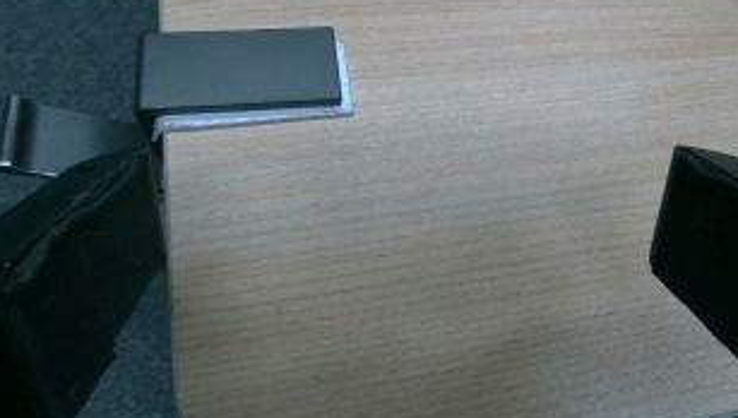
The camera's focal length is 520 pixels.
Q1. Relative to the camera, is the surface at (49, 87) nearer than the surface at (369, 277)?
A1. no

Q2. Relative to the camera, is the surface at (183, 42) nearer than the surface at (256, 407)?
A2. no

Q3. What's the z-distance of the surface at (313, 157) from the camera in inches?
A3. 4.5 inches

